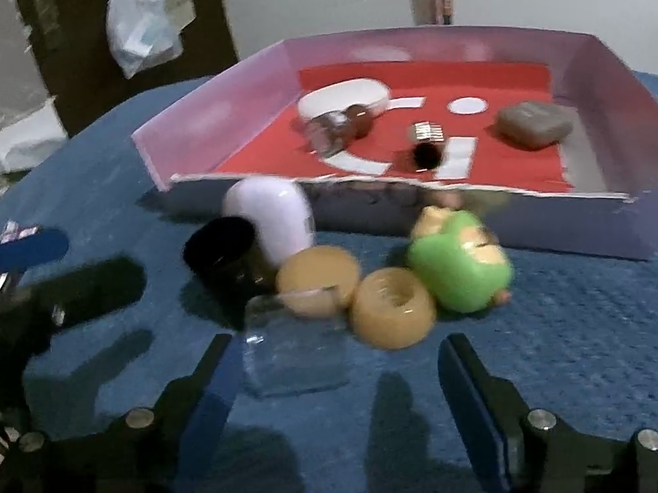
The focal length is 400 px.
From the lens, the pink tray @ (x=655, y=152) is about 6 inches away.
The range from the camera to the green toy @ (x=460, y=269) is 6 inches.
